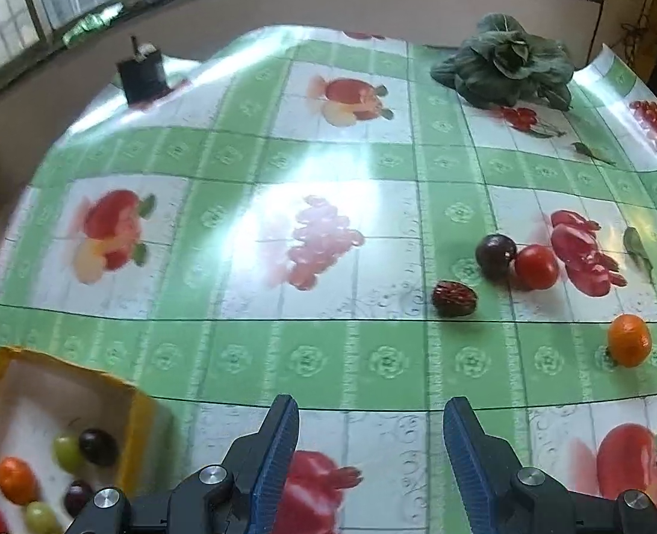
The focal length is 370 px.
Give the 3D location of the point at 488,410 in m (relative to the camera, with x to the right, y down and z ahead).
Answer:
(0.092, 0.082, 0.188)

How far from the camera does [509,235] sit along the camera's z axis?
10.42 inches

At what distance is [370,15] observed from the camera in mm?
1002

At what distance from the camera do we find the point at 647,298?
0.216 metres

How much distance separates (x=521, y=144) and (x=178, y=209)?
33.9cm

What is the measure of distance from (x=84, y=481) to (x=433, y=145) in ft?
1.315

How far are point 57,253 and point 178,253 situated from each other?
132mm

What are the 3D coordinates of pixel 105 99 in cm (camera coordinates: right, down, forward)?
(-30.4, -23.6, 40.0)

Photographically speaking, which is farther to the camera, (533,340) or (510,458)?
(533,340)

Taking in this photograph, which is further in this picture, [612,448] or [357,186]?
[357,186]

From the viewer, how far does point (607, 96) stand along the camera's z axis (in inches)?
14.77

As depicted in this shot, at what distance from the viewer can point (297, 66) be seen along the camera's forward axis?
1.319 feet

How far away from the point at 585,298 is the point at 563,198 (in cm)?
11.1

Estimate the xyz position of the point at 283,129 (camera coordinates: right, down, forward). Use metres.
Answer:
(-0.048, -0.140, 0.357)

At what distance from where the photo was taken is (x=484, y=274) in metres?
0.244

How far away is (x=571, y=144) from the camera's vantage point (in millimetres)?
339

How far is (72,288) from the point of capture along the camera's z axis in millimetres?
268

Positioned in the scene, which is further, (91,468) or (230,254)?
(230,254)

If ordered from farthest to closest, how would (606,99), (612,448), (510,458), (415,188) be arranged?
1. (606,99)
2. (415,188)
3. (612,448)
4. (510,458)

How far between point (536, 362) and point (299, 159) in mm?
264

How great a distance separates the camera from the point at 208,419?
0.206 metres

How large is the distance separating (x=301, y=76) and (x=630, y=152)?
40.3cm

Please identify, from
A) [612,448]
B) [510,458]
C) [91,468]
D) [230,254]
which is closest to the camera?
[510,458]
